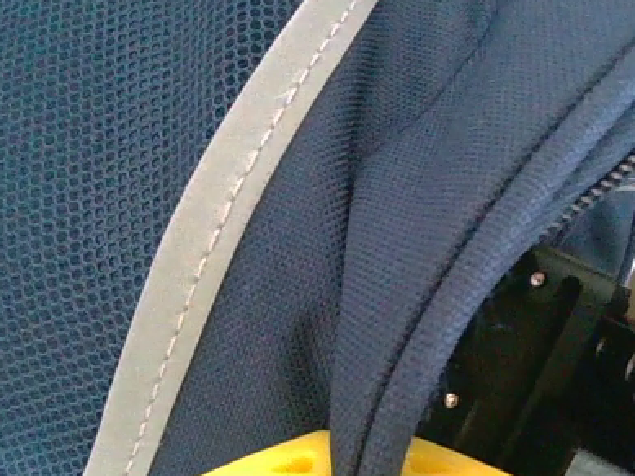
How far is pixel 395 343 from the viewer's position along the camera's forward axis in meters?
0.07

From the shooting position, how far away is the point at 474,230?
0.08 m

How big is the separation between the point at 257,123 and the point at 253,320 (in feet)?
0.12

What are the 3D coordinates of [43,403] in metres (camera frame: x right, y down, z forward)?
(-0.056, 0.034, 0.131)

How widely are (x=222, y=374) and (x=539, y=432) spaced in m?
0.06

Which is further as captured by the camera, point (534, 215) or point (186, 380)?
point (186, 380)

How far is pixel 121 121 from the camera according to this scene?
137mm

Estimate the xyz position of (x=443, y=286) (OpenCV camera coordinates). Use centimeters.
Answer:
(1.5, 0.6, 7.4)

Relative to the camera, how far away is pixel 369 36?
0.381ft

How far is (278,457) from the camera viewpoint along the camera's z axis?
3.18 inches

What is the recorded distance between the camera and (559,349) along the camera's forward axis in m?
0.11

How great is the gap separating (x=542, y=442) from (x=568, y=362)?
0.049 ft

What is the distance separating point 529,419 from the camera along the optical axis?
109 millimetres

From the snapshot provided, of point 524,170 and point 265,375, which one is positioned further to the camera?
point 265,375

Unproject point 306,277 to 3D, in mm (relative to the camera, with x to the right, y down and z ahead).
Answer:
(-2, 7, 110)

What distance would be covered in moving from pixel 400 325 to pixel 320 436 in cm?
2.4

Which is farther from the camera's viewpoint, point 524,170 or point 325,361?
point 325,361

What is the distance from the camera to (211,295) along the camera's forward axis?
11.8 centimetres

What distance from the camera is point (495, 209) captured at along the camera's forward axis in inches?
2.97

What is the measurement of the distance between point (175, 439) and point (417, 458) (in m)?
0.06

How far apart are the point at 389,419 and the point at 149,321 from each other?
6.4cm
